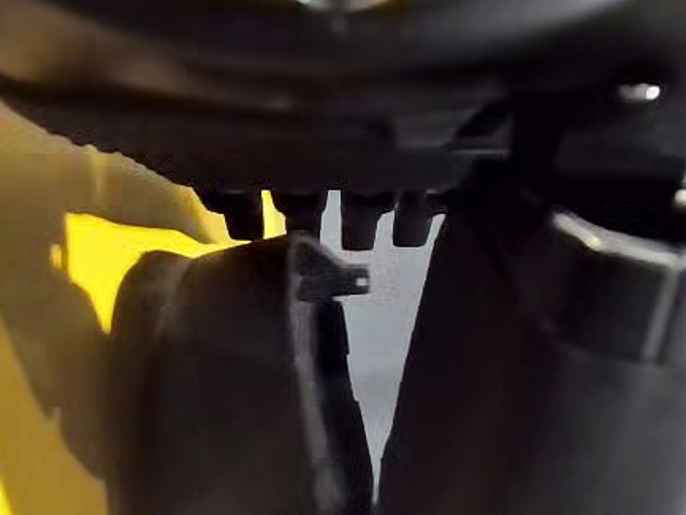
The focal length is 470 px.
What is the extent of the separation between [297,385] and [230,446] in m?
0.017

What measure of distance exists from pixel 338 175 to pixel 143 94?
0.031 metres

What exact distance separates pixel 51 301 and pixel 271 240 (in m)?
0.042

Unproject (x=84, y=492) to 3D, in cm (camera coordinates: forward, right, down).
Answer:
(7.5, -4.4, 4.0)

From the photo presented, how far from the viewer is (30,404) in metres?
0.069

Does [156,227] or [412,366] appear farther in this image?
[156,227]

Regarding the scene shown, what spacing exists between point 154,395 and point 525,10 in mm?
87

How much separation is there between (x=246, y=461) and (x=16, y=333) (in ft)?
0.142

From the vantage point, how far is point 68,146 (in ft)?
0.291

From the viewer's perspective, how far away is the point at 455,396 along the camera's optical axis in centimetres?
6.0

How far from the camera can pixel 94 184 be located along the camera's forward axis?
93 millimetres

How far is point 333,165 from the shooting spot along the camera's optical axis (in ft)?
0.229

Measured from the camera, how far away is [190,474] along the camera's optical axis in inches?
3.36

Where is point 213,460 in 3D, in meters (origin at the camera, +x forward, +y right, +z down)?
(0.085, -0.024, 0.038)

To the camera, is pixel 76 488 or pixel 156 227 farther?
pixel 156 227

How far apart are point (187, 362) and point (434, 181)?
5.8 centimetres

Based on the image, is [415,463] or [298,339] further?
[298,339]

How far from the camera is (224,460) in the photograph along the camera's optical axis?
0.276 feet

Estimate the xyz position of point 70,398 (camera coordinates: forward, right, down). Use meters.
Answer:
(0.076, -0.046, 0.024)

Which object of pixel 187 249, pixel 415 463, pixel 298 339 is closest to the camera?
pixel 415 463

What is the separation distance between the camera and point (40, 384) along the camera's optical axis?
0.234 feet

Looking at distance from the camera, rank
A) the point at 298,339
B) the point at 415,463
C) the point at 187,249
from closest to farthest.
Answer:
the point at 415,463 → the point at 298,339 → the point at 187,249

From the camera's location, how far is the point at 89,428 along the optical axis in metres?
0.079
